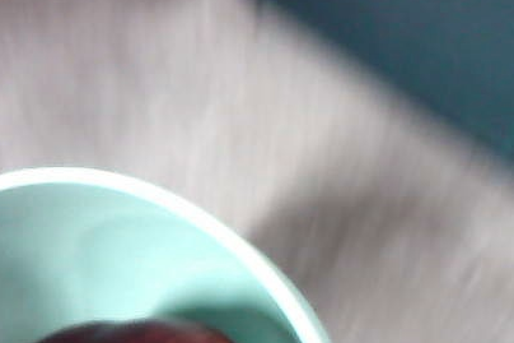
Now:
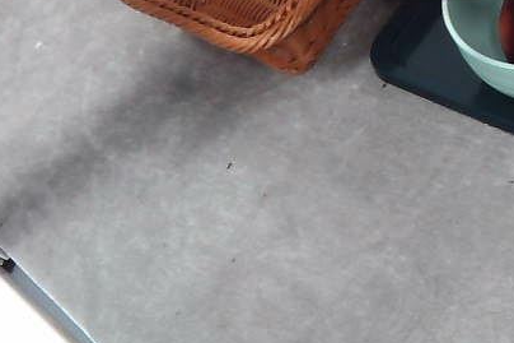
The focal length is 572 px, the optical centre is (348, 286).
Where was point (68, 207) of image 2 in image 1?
out of view
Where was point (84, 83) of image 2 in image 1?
out of view
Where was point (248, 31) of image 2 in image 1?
out of view
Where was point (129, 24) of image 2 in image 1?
out of view
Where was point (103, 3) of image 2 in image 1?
out of view
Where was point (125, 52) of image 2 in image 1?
out of view
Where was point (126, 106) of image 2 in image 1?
out of view
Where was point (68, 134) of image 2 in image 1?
out of view
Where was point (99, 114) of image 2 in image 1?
out of view
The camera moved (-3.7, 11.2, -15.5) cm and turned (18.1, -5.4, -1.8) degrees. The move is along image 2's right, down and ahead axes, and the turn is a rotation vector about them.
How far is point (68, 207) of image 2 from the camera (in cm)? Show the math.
In image 1: out of view, so can't triangulate
Depth by eye ≈ 45.3 cm
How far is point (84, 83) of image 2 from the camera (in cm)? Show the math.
In image 1: out of view, so can't triangulate
Depth by eye ≈ 50.9 cm
